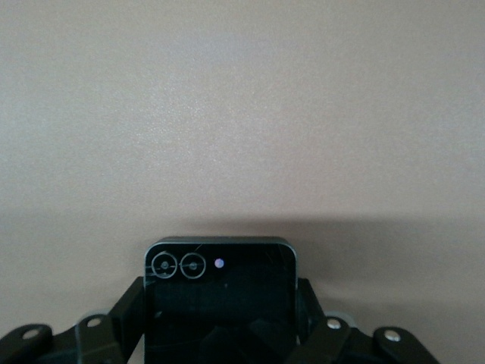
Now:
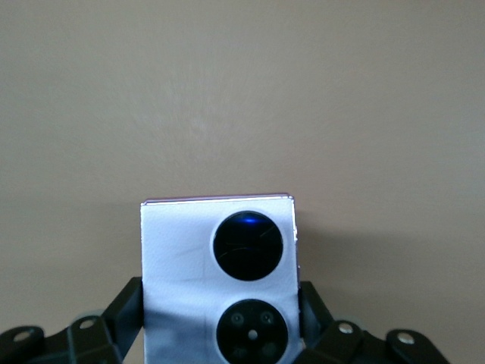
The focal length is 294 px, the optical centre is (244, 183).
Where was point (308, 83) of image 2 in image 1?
[232, 95]
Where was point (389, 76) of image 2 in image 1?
[343, 74]
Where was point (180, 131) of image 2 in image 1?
[70, 175]
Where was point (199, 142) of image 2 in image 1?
[95, 187]
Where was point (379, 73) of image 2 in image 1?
[329, 71]
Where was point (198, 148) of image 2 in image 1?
[95, 196]
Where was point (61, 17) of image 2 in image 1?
out of view
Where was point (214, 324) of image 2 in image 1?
out of view
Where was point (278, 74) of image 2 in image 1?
[191, 87]
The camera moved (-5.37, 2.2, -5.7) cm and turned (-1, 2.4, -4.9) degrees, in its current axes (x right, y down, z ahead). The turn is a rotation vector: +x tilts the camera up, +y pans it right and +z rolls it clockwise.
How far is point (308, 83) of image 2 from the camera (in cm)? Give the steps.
Same point in image 1: (232, 95)
Lens distortion: small
Corrected for the turn = (232, 95) rotated by (1, -2.4, 4.9) degrees = (227, 88)
Shift in x = 227 − 308 = -81 px
Pixels from centre = 227 − 244 = -17 px
Depth = (focal length × move right − pixels from centre × move ahead) ÷ shift = (294 × (-5.37) − (-17) × (-5.7)) ÷ (-81) = (-1578.78 − 96.9) ÷ (-81) = -1675.68 ÷ (-81) = 20.7 cm
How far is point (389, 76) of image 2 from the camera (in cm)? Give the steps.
Same point in image 1: (343, 74)
Lens distortion: small
Corrected for the turn = (343, 74) rotated by (1, -2.4, 4.9) degrees = (339, 78)
Shift in x = 339 − 389 = -50 px
Pixels from centre = 339 − 244 = 95 px
Depth = (focal length × move right − pixels from centre × move ahead) ÷ shift = (294 × (-5.37) − 95 × (-5.7)) ÷ (-50) = (-1578.78 − (-541.5)) ÷ (-50) = -1037.28 ÷ (-50) = 20.7 cm
